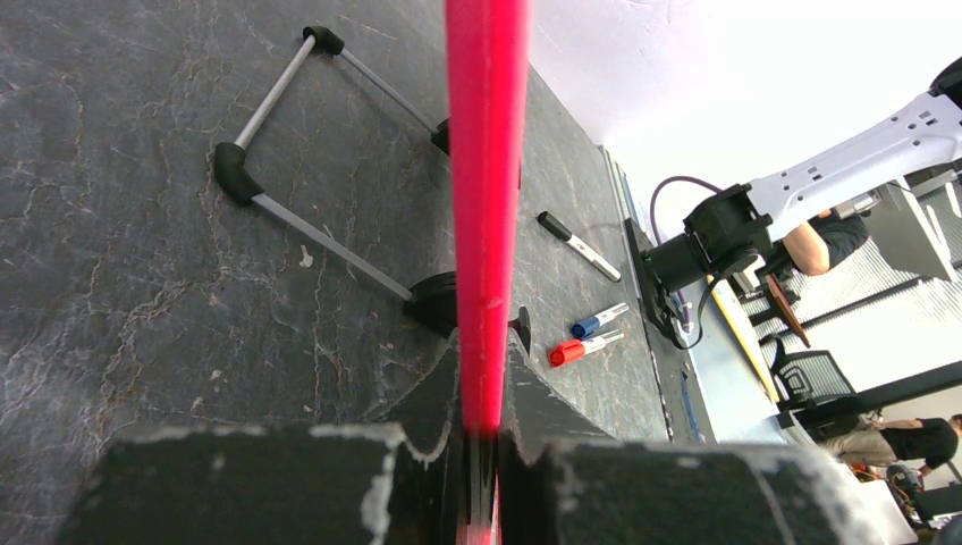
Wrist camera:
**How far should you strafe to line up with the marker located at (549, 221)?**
5.7 cm right.

